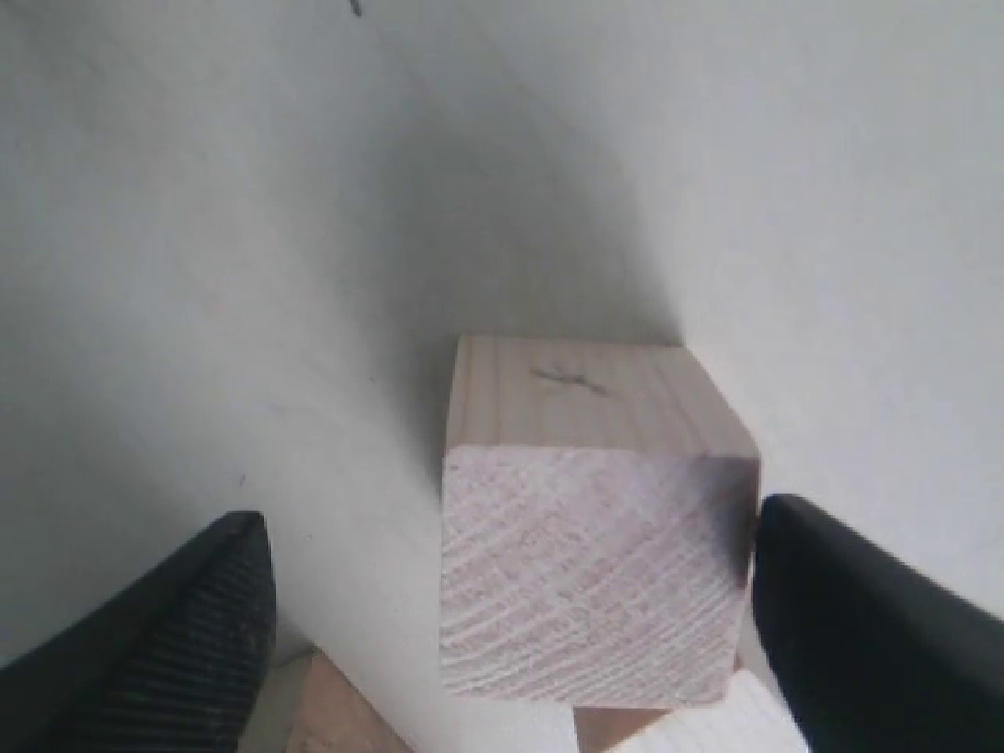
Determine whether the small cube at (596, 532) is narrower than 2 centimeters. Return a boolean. False
